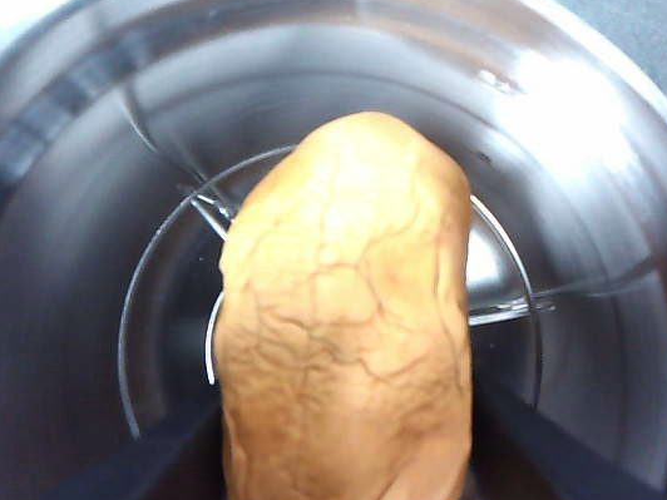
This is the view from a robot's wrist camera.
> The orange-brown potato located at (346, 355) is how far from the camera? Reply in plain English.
Looking through the camera, the orange-brown potato located at (346, 355) is about 91 millimeters away.
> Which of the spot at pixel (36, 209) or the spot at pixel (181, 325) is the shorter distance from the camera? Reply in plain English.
Measured from the camera, the closer of the spot at pixel (36, 209) and the spot at pixel (181, 325) is the spot at pixel (36, 209).
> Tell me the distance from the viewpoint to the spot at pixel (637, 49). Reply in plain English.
The camera depth at the spot at pixel (637, 49) is 226 millimeters.
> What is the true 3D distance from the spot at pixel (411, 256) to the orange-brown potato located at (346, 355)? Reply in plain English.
Taking depth into account, the spot at pixel (411, 256) and the orange-brown potato located at (346, 355) are 20 millimeters apart.
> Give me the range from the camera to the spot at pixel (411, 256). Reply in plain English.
From the lens, the spot at pixel (411, 256) is about 96 millimeters away.
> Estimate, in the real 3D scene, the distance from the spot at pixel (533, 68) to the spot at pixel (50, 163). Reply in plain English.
From the spot at pixel (533, 68) to the spot at pixel (50, 163) it is 133 millimeters.
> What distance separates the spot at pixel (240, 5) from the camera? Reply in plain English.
Measured from the camera, the spot at pixel (240, 5) is 157 millimeters away.
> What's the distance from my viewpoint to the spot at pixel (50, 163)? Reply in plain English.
In camera coordinates, the spot at pixel (50, 163) has a depth of 141 millimeters.
